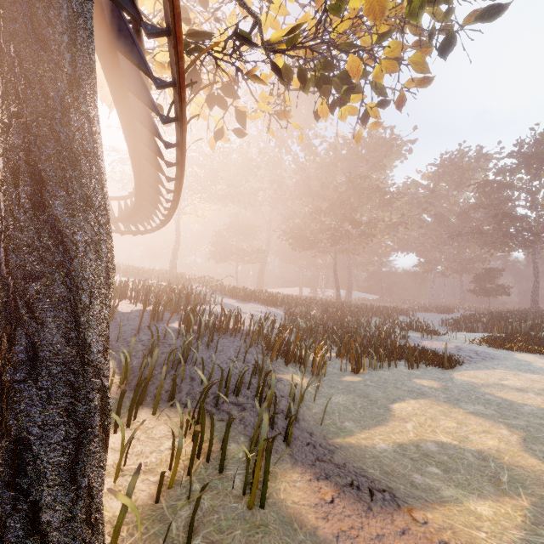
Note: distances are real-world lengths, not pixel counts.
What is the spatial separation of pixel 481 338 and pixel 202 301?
18.4 m

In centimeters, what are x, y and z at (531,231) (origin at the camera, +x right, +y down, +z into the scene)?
(3416, -531, 3578)

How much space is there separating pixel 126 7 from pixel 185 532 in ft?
21.3

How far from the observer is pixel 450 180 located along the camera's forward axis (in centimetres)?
5781

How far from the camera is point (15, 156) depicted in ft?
5.57

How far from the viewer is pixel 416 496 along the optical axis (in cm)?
387

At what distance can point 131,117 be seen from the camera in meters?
6.37

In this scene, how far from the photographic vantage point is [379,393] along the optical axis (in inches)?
316

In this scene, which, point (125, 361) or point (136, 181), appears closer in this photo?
point (125, 361)

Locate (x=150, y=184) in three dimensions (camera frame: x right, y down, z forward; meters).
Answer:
(-4.32, -3.12, 9.63)

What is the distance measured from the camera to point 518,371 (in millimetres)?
10492

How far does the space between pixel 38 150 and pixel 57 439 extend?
172 cm

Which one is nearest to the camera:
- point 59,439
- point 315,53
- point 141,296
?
point 59,439

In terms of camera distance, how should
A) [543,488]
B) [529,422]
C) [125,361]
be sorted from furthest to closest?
[529,422], [125,361], [543,488]

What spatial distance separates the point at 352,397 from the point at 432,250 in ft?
214

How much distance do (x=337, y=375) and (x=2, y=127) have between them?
388 inches

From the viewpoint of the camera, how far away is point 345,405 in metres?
6.89

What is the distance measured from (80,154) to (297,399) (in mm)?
6562

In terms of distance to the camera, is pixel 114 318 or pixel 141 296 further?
pixel 141 296

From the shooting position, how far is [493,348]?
15.1m

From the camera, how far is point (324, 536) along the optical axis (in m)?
3.06

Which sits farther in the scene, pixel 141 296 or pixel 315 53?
pixel 141 296

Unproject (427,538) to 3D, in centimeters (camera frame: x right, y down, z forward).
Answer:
(183, 314, 320)
